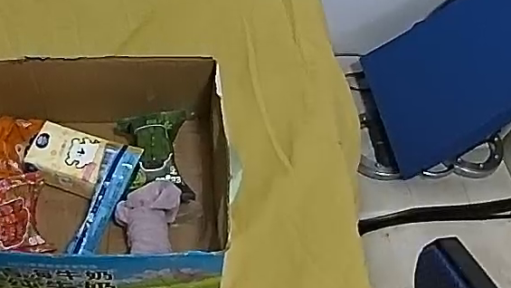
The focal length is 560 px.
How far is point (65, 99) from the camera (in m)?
0.687
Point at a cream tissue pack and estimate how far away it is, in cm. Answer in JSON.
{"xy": [67, 158], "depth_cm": 62.1}
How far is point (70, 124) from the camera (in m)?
0.714
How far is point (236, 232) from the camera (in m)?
0.604
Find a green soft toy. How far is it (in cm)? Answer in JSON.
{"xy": [156, 138], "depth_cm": 63.4}
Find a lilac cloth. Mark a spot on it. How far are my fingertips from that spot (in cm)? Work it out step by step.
Where the fingertips would meet: pixel (187, 233), depth ≈ 12.9 cm
Lilac cloth: pixel (151, 216), depth ≈ 56.0 cm
Forward = object depth - fingertip depth = 56.0 - 12.9 = 43.1 cm
Right of the fingertips ≈ -3.3 cm
Down from the fingertips ≈ 10.3 cm
Distance = sqrt(forward^2 + right^2 + down^2) = sqrt(43.1^2 + (-3.3)^2 + 10.3^2) = 44.4 cm
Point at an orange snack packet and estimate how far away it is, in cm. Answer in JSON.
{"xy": [2, 147], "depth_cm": 63.0}
